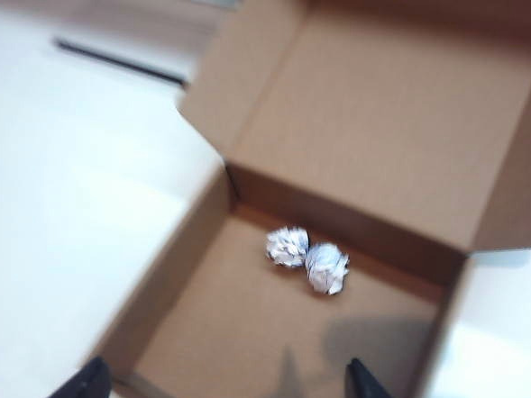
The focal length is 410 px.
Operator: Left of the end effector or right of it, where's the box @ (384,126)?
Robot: right
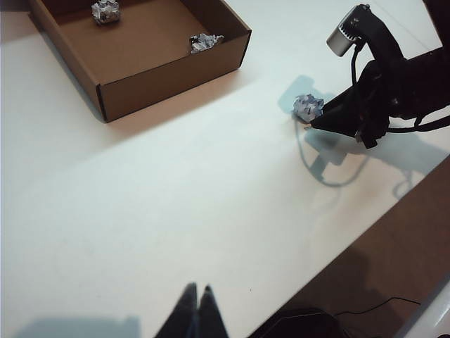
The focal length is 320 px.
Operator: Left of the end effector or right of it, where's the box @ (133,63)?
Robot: left
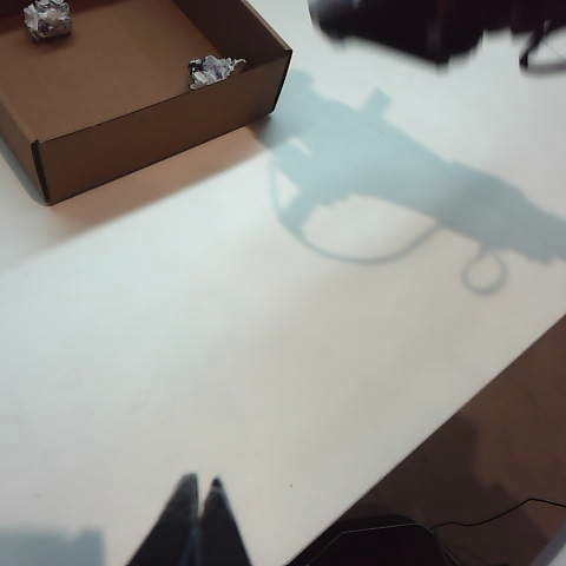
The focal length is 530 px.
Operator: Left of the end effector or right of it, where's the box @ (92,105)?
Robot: left
